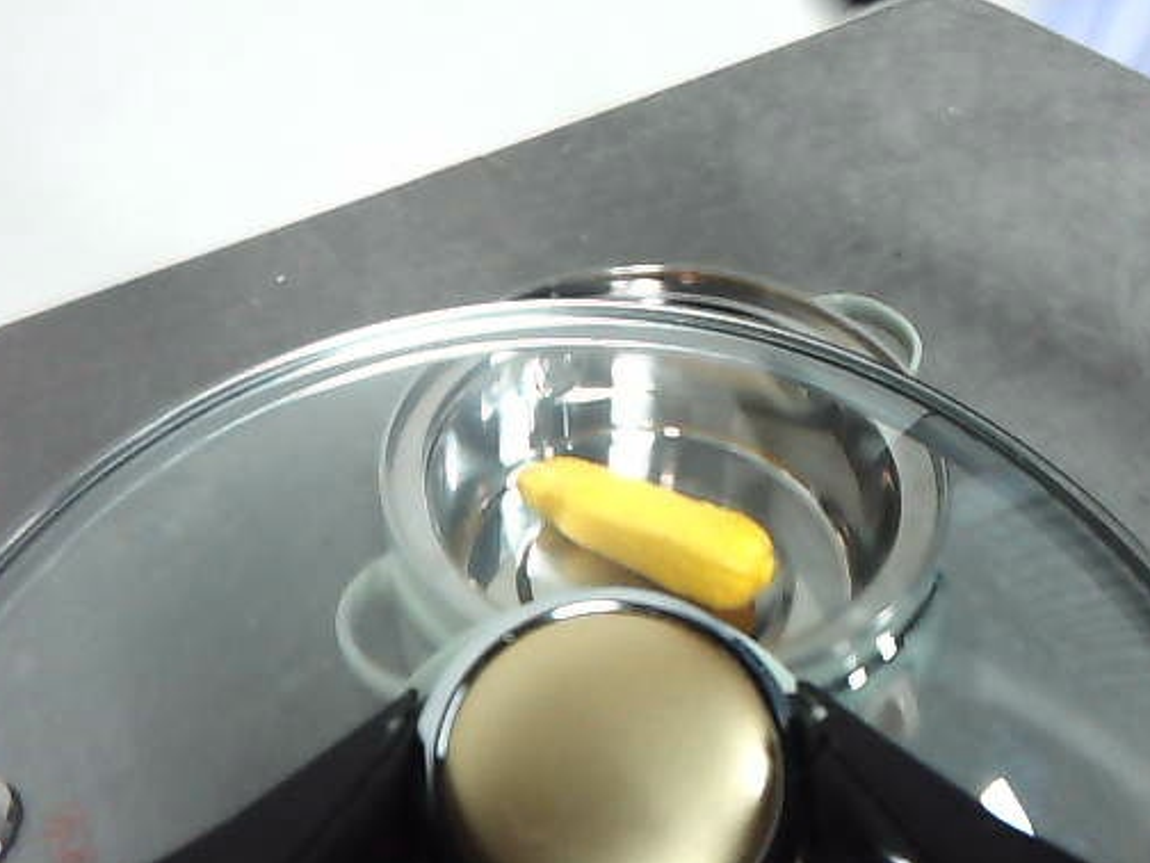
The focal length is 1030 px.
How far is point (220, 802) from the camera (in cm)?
47.7
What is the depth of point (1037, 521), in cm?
20.2
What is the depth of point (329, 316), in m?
0.71
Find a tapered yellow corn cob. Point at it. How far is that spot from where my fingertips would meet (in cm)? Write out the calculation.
Where the fingertips would meet: pixel (606, 719), depth ~ 13.3 cm
Tapered yellow corn cob: pixel (699, 549), depth ~ 45.1 cm
Forward = object depth - fingertip depth = 45.1 - 13.3 = 31.8 cm
Right of the fingertips ~ 4.0 cm
Down from the fingertips ~ -1.0 cm
Straight-line distance = sqrt(forward**2 + right**2 + down**2) = sqrt(31.8**2 + 4.0**2 + (-1.0)**2) = 32.1 cm
